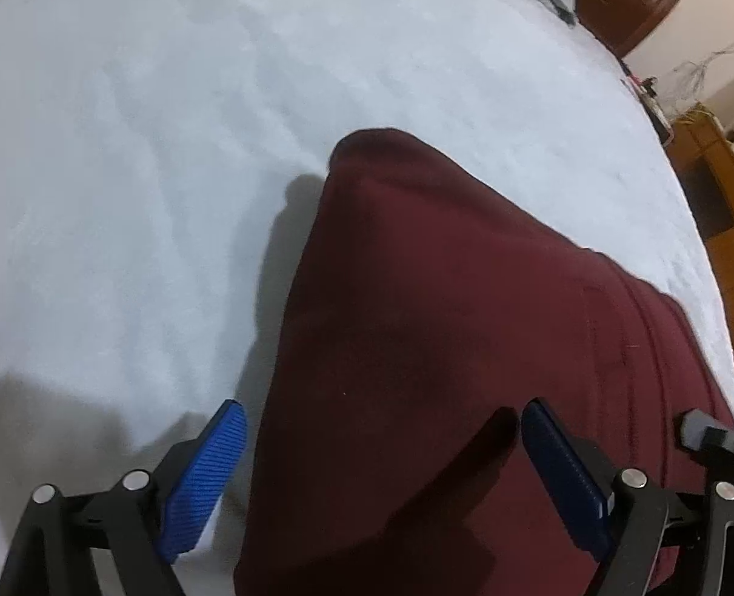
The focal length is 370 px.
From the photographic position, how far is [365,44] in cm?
31.4

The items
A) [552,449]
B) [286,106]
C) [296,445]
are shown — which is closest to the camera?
[552,449]

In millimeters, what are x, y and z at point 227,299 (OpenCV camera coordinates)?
(-67, 1, 172)

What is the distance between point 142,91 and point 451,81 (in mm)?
316

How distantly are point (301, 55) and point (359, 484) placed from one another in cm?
30.9

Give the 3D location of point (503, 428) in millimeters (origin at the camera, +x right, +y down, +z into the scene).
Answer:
(46, 44, 116)

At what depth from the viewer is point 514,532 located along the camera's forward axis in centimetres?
10.0

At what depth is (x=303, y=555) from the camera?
0.098m

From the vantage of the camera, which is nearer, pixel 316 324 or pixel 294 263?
pixel 316 324

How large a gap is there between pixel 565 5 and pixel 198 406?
4.926ft

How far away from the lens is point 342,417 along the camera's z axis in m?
0.120

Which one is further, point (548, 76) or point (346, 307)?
point (548, 76)

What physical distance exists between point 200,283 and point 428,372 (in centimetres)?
11.5

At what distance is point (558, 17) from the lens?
2.985 ft

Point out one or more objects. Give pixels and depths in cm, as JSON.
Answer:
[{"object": "pale bed sheet", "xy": [111, 141], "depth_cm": 16.7}, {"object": "dark red pants", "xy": [433, 346], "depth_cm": 12.8}]

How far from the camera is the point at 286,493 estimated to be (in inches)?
4.44

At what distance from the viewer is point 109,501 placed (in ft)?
0.190

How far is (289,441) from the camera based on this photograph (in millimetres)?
123
